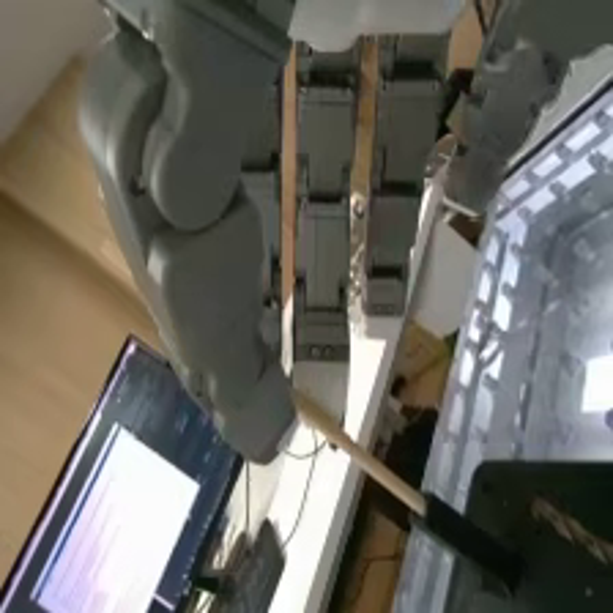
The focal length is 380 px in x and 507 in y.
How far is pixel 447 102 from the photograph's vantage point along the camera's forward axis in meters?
2.10

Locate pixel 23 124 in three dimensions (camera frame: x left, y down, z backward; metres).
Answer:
(1.771, -0.840, -2.294)

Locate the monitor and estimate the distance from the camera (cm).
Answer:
[124, 480], 77.3 cm

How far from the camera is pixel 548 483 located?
14.9 centimetres

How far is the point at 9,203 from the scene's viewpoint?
7.667 ft

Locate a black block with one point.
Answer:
(554, 496)

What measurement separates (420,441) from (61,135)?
2570 mm

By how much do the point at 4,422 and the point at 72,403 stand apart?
342 mm

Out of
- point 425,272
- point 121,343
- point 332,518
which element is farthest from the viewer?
point 121,343

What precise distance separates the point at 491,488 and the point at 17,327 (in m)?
2.75

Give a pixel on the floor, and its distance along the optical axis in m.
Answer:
(53, 329), 2.275 m

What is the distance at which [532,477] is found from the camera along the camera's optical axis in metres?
0.16

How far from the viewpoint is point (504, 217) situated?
0.28m

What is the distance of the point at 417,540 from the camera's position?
221 millimetres

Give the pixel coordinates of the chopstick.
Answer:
(357, 455)

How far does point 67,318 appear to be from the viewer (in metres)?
2.31

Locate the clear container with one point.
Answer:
(472, 343)

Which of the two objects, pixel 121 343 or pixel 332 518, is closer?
pixel 332 518

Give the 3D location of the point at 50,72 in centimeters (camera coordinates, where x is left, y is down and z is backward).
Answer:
(160.2, -108.1, -229.2)

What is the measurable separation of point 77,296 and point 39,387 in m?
0.45

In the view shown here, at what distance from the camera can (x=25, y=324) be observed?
7.334ft

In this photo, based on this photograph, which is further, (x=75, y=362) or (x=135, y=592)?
(x=75, y=362)
